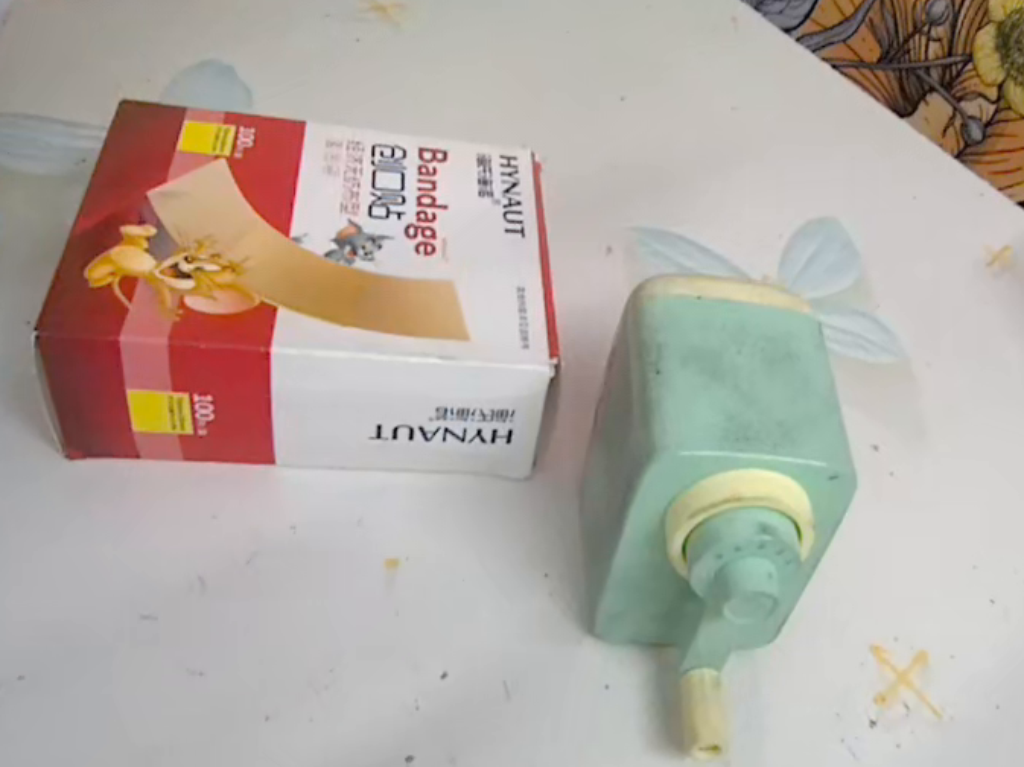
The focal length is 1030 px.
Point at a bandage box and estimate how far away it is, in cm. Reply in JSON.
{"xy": [295, 303], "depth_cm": 28.3}
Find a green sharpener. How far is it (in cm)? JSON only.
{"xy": [721, 474], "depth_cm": 23.6}
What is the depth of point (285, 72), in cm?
43.2
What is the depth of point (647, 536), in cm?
25.0
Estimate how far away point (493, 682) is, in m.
0.27
